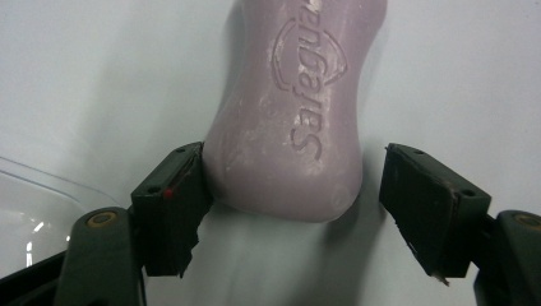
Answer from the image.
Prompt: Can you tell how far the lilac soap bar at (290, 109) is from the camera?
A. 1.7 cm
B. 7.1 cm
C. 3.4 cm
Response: B

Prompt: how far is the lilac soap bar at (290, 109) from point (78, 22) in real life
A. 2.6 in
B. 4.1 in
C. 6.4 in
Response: B

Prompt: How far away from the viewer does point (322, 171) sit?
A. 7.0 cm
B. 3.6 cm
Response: A

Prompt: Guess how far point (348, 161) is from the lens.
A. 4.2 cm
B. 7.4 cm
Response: B

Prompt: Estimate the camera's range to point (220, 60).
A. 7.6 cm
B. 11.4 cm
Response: B

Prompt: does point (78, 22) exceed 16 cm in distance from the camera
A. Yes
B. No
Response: B

